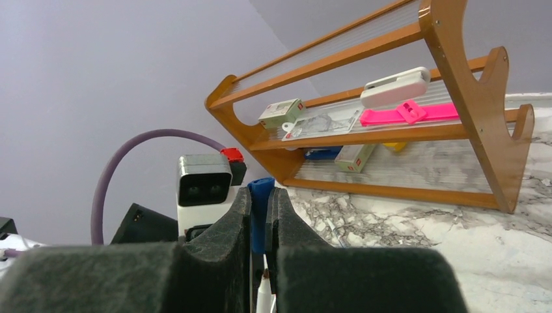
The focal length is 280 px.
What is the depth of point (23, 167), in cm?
59.3
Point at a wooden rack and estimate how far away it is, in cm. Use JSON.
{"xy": [500, 149], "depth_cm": 34.1}
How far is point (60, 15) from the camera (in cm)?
59.5
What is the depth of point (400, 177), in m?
0.532
